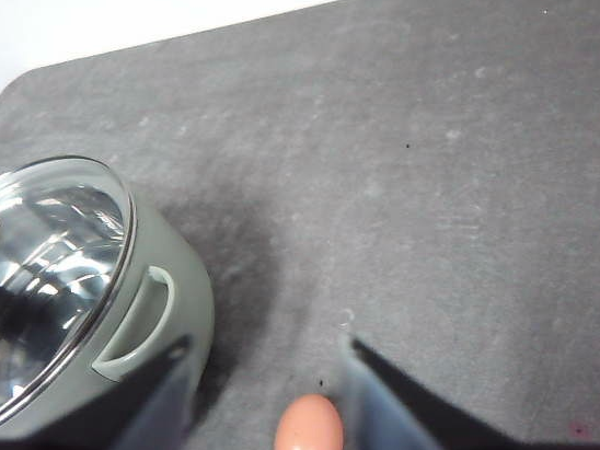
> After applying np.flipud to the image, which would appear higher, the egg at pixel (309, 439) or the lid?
the egg
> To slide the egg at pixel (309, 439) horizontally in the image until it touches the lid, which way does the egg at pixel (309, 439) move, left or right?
left
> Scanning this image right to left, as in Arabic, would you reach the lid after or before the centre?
after
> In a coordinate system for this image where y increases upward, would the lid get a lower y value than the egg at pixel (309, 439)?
no
